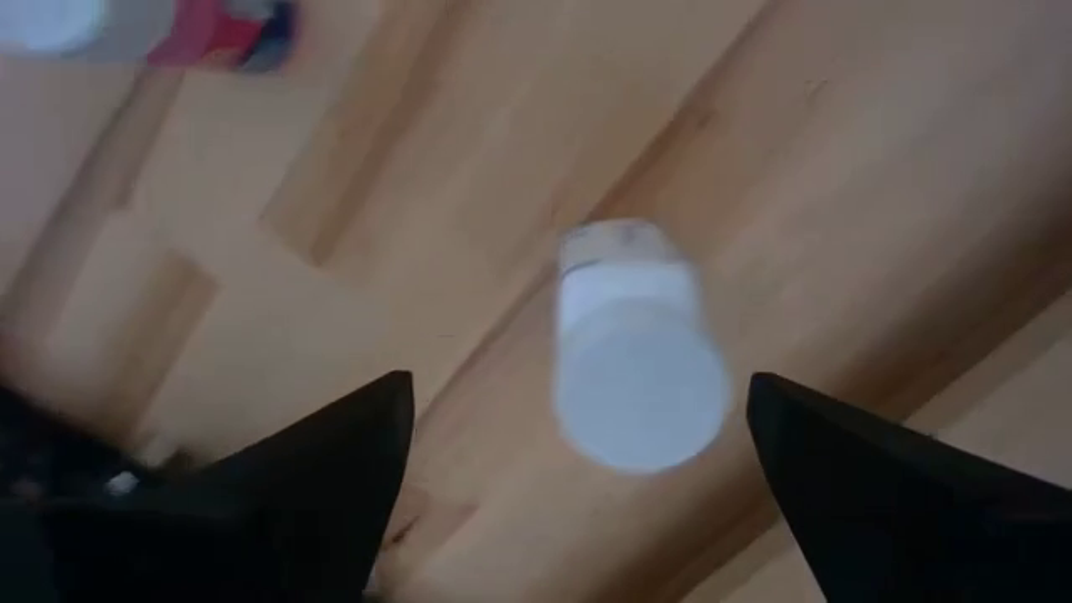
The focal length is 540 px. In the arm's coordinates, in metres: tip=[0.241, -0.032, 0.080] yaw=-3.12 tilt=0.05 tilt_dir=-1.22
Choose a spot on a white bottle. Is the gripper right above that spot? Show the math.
White bottle: pixel (642, 376)
Going straight down, the gripper lands at: (586, 378)
Offset right in the picture: about 0.013 m
Offset up in the picture: about 0.001 m
Picture right, in the arm's axes = (cos(yaw), sin(yaw)) = (cos(-3.12), sin(-3.12)) = (-1.000, -0.022)
Picture up, in the arm's axes = (-sin(yaw), cos(yaw)) = (0.022, -1.000)
Move = offset right * picture right + offset up * picture up = 0.013 * (-1.000, -0.022) + 0.001 * (0.022, -1.000) = (-0.013, -0.001) m
New position = tip + move = (0.241, -0.032) + (-0.013, -0.001) = (0.228, -0.033) m
Distance to move = sqrt((-0.013)^2 + (-0.001)^2) = 0.013 m
Lined up (within 0.02 m)? 0.013 < 0.02, so yes
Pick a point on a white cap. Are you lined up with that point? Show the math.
White cap: pixel (54, 32)
Going straight down, the gripper lands at: (586, 378)
Offset right in the picture: about -0.104 m
Offset up in the picture: about 0.070 m
Picture right, in the arm's axes = (cos(yaw), sin(yaw)) = (cos(-3.12), sin(-3.12)) = (-1.000, -0.022)
Picture up, in the arm's axes = (-sin(yaw), cos(yaw)) = (0.022, -1.000)
Move = offset right * picture right + offset up * picture up = -0.104 * (-1.000, -0.022) + 0.070 * (0.022, -1.000) = (0.106, -0.068) m
New position = tip + move = (0.241, -0.032) + (0.106, -0.068) = (0.347, -0.100) m
Distance to move = sqrt(0.106^2 + (-0.068)^2) = 0.126 m
Lined up (within 0.02 m)? 0.126 >= 0.02, so no
